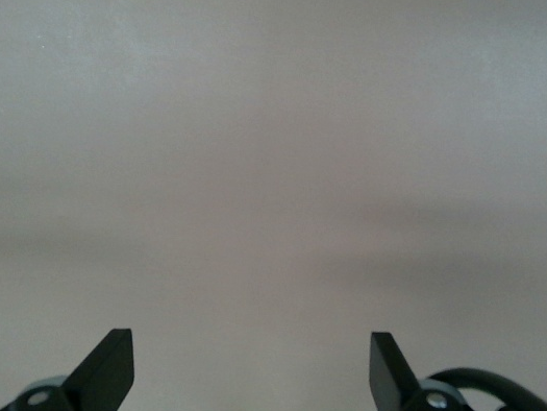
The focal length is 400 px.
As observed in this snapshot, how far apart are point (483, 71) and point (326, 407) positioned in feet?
1.792

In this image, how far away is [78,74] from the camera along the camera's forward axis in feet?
1.753

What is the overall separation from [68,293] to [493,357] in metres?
0.650

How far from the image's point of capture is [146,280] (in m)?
0.602

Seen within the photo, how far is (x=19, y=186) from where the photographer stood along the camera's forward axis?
0.574 metres

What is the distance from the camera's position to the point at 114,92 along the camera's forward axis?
21.21 inches

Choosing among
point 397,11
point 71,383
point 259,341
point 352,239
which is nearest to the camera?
point 71,383

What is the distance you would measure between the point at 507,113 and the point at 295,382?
1.636ft

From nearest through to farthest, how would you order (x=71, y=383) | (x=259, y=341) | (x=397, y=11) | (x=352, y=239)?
(x=71, y=383) < (x=397, y=11) < (x=352, y=239) < (x=259, y=341)

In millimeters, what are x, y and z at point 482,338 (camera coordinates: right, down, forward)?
(316, 200, 603)

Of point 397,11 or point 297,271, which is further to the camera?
point 297,271

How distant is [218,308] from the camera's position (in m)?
0.609

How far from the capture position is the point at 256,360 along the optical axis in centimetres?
62.8

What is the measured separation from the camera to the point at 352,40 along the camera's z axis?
0.513 meters

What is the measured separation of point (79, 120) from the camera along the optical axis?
549 millimetres

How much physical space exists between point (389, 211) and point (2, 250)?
565 millimetres

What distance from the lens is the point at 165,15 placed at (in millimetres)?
514

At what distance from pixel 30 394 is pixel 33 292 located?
589 mm

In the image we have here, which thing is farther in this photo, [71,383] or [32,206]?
[32,206]

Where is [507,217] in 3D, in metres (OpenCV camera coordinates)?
(0.330, 0.017, 0.557)

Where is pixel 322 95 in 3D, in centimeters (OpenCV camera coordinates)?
(6.5, -14.6, 53.0)

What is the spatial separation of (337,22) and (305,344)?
1.514ft

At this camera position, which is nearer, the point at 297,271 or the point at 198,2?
the point at 198,2
